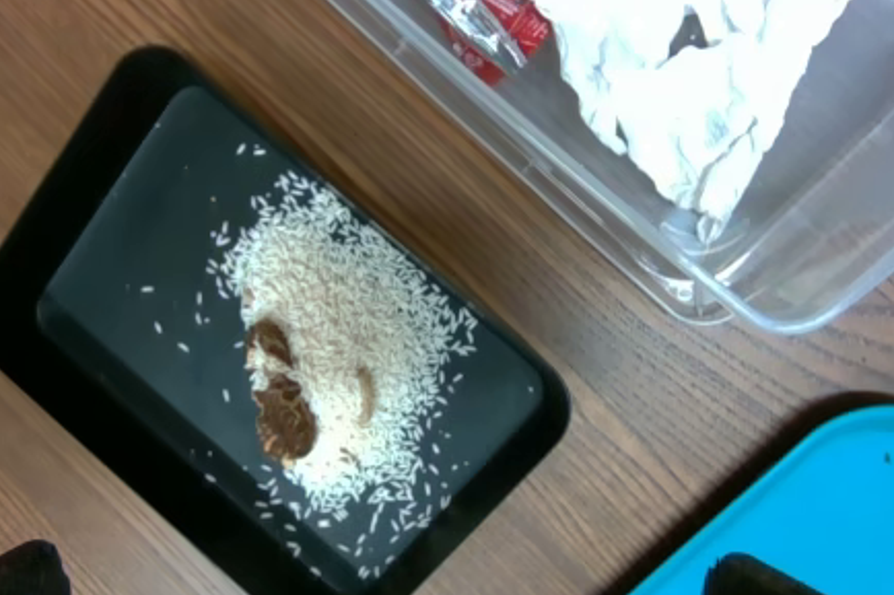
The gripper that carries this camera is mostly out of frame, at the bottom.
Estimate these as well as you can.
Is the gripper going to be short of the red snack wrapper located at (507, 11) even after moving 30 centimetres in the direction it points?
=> No.
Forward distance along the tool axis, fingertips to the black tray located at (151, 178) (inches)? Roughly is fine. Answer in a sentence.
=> The approach-axis offset between the TCP and the black tray located at (151, 178) is 11 inches.
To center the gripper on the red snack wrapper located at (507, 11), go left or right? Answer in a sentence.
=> To center on the red snack wrapper located at (507, 11), the arm must translate right.
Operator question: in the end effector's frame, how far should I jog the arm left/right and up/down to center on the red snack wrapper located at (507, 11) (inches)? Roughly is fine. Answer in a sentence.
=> The in-plane displacement from the gripper axis to the red snack wrapper located at (507, 11) amounts to 2 inches right and 3 inches up.
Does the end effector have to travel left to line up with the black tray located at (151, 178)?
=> Yes.
